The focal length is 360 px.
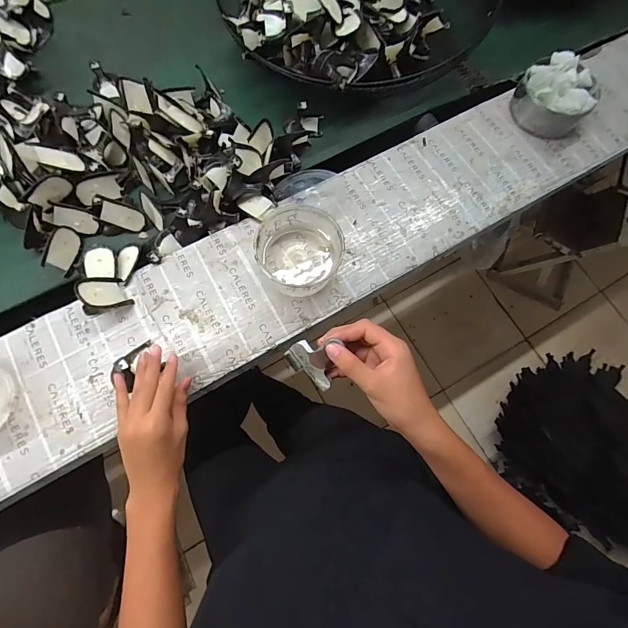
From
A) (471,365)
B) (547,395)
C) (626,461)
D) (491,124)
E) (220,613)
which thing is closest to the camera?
(220,613)

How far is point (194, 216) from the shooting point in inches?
22.11

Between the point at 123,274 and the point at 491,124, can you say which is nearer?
the point at 123,274

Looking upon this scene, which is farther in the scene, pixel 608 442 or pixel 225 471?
pixel 608 442

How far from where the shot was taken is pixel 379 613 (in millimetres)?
244

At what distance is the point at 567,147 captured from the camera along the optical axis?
62.2 cm

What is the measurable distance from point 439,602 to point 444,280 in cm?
142.0

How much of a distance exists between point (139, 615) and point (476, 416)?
1.196 meters

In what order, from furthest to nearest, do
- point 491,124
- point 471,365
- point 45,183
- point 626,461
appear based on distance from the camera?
point 471,365 > point 626,461 > point 491,124 > point 45,183

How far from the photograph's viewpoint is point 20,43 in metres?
0.645

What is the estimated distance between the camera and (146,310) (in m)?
0.506

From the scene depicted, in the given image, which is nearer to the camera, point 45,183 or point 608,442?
point 45,183

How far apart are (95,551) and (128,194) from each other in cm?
56.5

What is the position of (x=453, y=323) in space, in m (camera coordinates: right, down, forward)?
(0.546, 0.038, 1.412)

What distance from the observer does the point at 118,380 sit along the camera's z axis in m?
0.444

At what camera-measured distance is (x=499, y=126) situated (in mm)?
625

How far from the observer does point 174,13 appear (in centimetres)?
69.7

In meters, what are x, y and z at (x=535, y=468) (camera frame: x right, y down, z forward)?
(0.715, 0.500, 1.168)

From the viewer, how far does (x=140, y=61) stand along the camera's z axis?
68.3cm

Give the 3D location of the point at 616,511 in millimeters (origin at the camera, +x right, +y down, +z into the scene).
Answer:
(908, 592, 1087)

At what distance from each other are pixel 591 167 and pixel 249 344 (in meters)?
0.654

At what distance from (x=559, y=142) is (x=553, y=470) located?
39.40 inches

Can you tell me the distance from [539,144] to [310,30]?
1.379 feet
